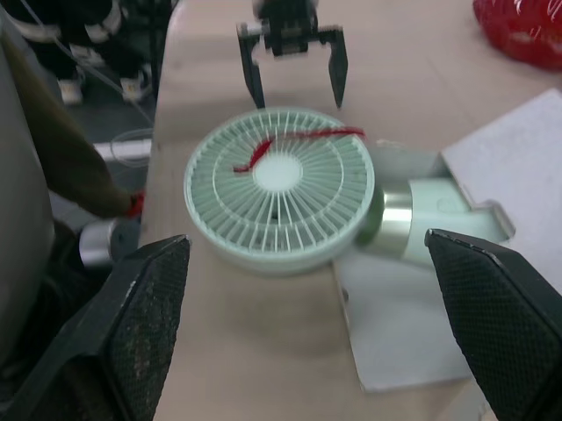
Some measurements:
**Question:** Need the camera-distance difference: the spot at pixel (429,369) minus the spot at pixel (144,291). Reply in plain English.
**Answer:** That's about 168mm.

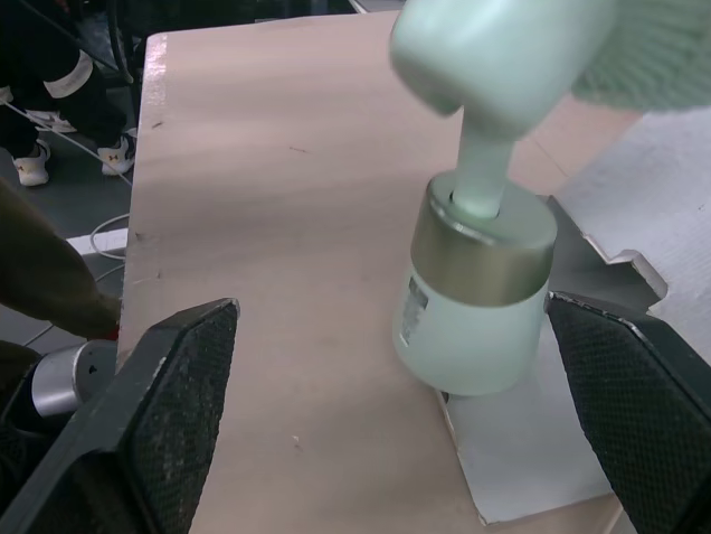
**Question:** Need the camera-distance difference: the spot at pixel (153,128) minus the spot at pixel (504,245). Reply in plain English.
**Answer:** That's about 281mm.

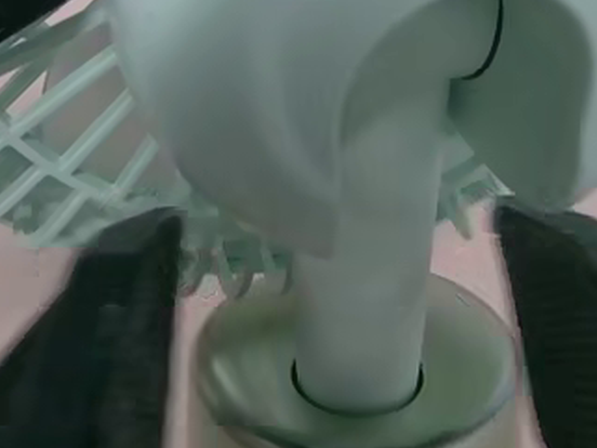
**Question:** Need the camera-distance difference: the spot at pixel (160,263) minus the spot at pixel (112,355). Reply in plain English.
**Answer:** That's about 22mm.

